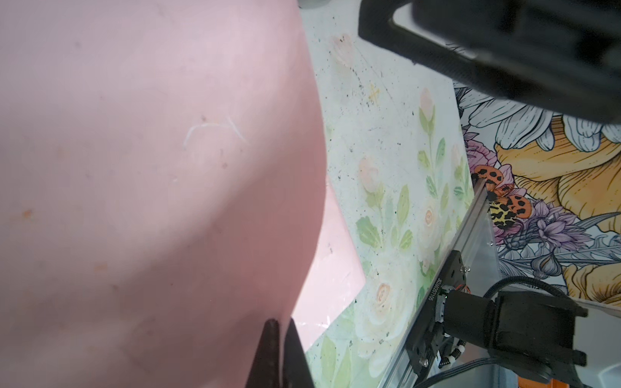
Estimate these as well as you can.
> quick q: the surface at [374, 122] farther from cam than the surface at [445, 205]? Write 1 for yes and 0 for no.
0
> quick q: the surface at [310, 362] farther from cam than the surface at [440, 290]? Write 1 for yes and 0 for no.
0
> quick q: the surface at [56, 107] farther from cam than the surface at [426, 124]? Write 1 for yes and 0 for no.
0
